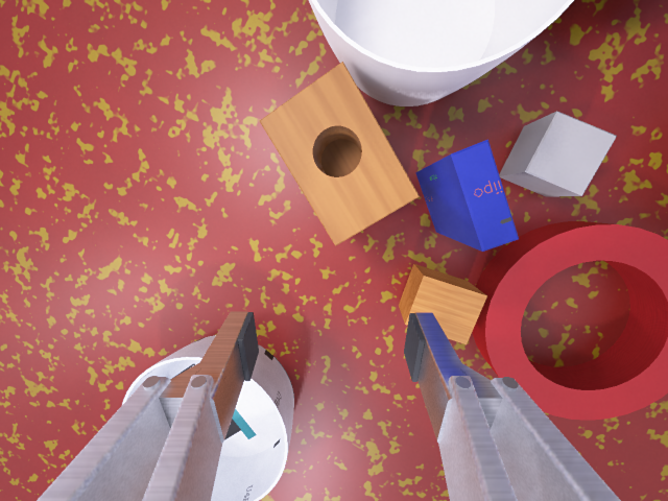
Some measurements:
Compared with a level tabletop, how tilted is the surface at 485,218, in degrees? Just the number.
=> 0
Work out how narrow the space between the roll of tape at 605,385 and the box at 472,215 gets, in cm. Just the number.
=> 3
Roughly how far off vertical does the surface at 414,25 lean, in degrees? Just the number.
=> 90
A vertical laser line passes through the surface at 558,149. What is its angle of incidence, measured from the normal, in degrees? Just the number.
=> 0
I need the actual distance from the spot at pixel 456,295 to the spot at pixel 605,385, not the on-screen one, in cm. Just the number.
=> 10
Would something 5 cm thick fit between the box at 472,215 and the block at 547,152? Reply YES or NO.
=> NO
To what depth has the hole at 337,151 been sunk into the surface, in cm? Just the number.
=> 3
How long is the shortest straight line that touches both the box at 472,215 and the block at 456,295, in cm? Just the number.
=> 2
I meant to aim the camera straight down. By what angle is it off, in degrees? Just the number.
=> 11
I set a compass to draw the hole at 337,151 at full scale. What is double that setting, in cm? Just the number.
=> 2
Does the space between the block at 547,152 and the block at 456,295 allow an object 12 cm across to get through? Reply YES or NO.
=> NO
